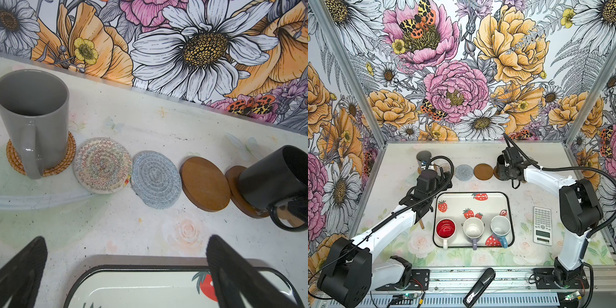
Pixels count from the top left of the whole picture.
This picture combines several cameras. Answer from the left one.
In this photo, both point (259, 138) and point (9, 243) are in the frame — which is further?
point (259, 138)

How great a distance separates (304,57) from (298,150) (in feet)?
0.952

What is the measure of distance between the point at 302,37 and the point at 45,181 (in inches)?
24.58

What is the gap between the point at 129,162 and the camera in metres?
0.323

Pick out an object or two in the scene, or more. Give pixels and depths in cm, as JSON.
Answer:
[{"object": "rattan coaster", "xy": [60, 167], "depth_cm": 26.6}]

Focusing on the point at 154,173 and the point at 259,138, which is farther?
the point at 259,138

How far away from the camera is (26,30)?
344 millimetres

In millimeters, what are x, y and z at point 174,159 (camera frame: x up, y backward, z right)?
(-9, -385, 40)

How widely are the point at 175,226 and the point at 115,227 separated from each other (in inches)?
4.08

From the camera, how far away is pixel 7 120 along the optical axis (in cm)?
16.9

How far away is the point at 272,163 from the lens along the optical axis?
1.086 ft

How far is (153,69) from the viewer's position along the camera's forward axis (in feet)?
1.519

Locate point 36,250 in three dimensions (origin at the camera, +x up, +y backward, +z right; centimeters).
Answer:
(-4.5, -7.9, -5.8)

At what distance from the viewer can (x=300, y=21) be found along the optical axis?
0.425m

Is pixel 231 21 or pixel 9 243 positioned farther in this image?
pixel 231 21

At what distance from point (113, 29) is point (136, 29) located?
5.3 centimetres

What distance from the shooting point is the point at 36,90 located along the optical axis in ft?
0.704

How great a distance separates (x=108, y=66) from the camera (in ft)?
1.438
